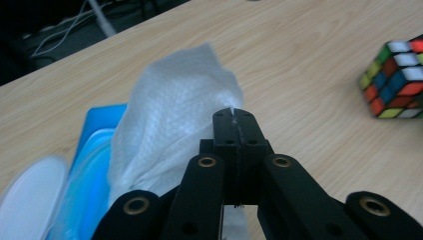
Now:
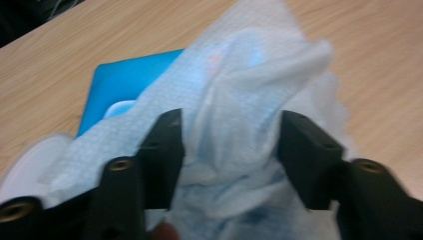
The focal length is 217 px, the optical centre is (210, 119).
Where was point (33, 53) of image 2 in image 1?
[26, 94]
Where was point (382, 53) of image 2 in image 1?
[300, 104]
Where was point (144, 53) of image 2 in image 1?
[124, 98]
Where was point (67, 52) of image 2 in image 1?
[58, 95]
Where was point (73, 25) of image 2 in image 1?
[65, 72]
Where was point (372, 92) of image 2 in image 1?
[291, 132]
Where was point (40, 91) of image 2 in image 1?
[30, 127]
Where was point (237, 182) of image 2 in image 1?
hidden
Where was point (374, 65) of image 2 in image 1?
[294, 113]
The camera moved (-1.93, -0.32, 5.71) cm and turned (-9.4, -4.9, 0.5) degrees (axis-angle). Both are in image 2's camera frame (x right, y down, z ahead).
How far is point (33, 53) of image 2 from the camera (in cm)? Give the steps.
Match in image 1: (26, 94)
Lens distortion: small
With the camera's turn undone = (26, 94) rotated by (9.4, 4.9, -0.5) degrees = (50, 61)
Shift in x = 50 - 33 = 17 px
Pixels from centre = 50 - 210 = -160 px
Depth = (focal length × move right - pixels from centre × move ahead) / shift = (217 × (-1.93) - (-160) × 5.71) / 17 = (-418.81 - (-913.6)) / 17 = 494.79 / 17 = 29.1 cm
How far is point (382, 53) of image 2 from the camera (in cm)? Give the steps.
Match in image 1: (300, 104)
Lens distortion: small
With the camera's turn undone = (300, 104) rotated by (9.4, 4.9, -0.5) degrees = (325, 65)
Shift in x = 325 - 382 = -57 px
Pixels from centre = 325 - 210 = 115 px
Depth = (focal length × move right - pixels from centre × move ahead) / shift = (217 × (-1.93) - 115 × 5.71) / (-57) = (-418.81 - 656.65) / (-57) = -1075.46 / (-57) = 18.9 cm
